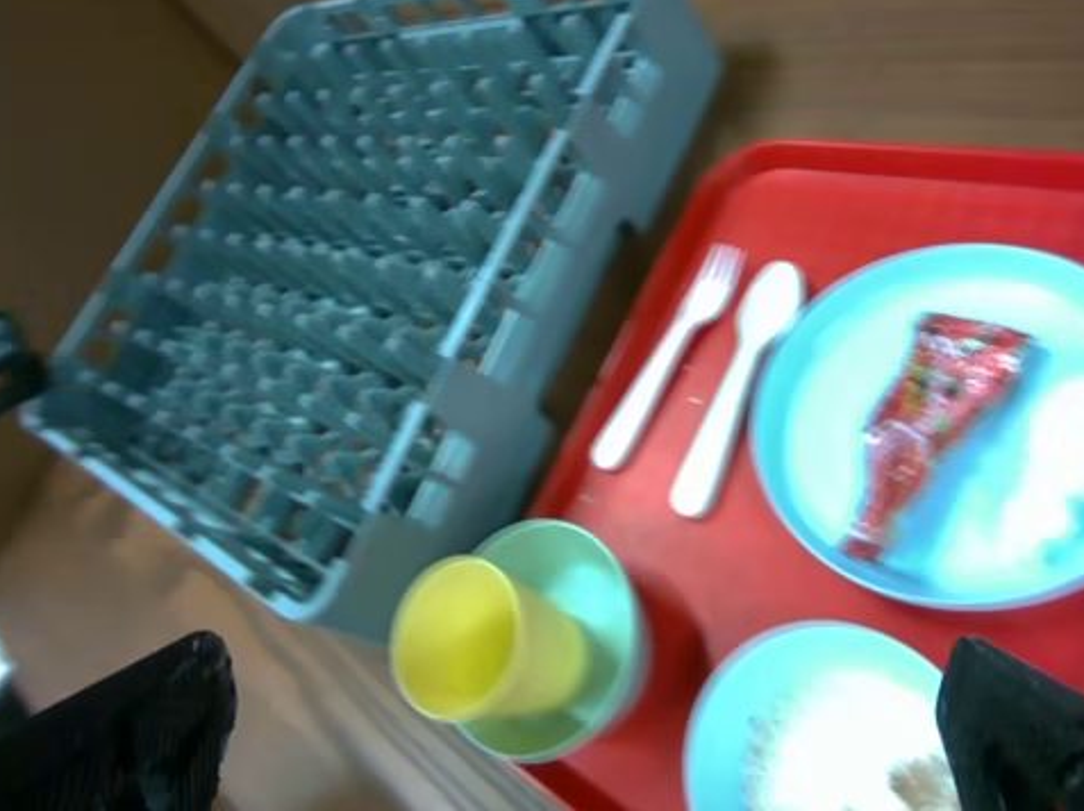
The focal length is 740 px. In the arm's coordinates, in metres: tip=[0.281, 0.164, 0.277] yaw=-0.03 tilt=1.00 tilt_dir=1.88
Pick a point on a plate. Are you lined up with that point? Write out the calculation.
Plate: pixel (960, 564)
Spot straight below the gripper: (889, 753)
Error right in the image ≈ 0.043 m
Error up in the image ≈ 0.077 m
Image right, in the arm's axes = (cos(yaw), sin(yaw)) = (cos(-0.03), sin(-0.03)) = (1.000, -0.030)
Image up, in the arm's axes = (-sin(yaw), cos(yaw)) = (0.030, 1.000)
Move = error right · image right + error up · image up = 0.043 · (1.000, -0.030) + 0.077 · (0.030, 1.000) = (0.045, 0.076) m
Goal = tip + move = (0.281, 0.164) + (0.045, 0.076) = (0.326, 0.240) m
Distance to move = √(0.045² + 0.076²) = 0.088 m
Lined up (within 0.02 m)? 0.088 ≥ 0.02, so no
